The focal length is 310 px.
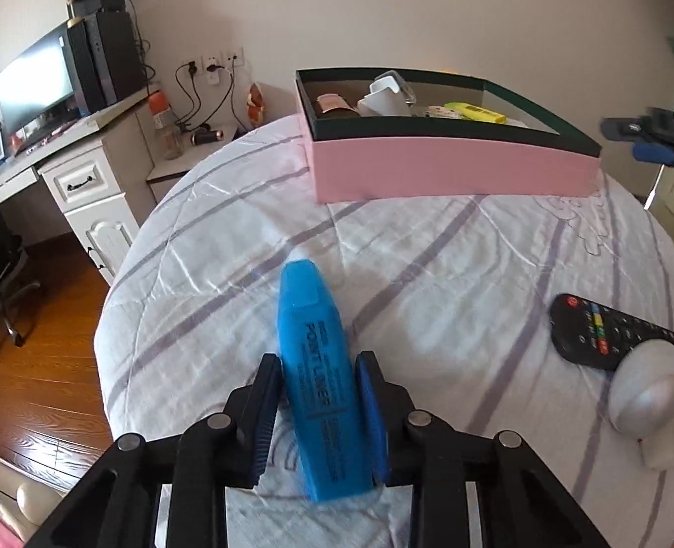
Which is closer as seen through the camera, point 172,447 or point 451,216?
point 172,447

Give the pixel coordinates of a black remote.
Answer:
(605, 334)

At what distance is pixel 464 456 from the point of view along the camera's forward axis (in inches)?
2.47

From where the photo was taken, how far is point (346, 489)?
0.271 feet

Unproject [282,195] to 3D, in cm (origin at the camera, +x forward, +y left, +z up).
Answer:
(20.9, 3.8, 5.5)

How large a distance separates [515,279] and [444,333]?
0.063m

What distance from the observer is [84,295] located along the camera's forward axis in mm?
1077

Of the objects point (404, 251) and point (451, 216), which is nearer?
point (404, 251)

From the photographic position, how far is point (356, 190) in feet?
0.665

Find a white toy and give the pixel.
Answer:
[655,404]

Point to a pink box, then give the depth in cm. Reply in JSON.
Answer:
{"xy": [450, 175], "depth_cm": 20.3}

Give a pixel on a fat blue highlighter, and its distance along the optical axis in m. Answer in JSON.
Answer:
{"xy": [318, 394], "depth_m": 0.096}

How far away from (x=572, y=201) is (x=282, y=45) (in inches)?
47.25

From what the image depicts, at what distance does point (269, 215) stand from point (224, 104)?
1.205m

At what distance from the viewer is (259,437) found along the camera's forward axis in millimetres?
72

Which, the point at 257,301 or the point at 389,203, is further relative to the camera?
the point at 389,203

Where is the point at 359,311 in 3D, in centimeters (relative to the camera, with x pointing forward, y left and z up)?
(13.8, -1.0, -1.7)

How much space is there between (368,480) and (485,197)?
0.683 feet

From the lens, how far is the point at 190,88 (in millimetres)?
997

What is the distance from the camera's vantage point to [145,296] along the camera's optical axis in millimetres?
145

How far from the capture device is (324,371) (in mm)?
100
